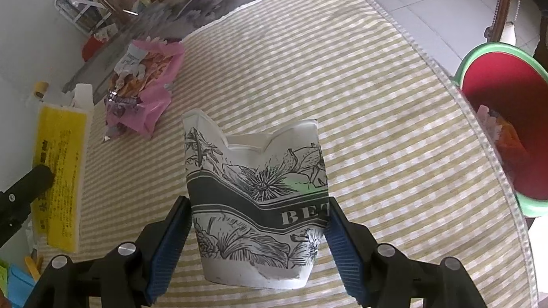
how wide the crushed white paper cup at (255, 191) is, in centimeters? 5.9 cm
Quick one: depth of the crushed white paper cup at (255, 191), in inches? 4.1 in
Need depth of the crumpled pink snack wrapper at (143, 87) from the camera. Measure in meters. 0.261 m
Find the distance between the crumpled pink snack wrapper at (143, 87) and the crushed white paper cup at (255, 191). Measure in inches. 8.6 in
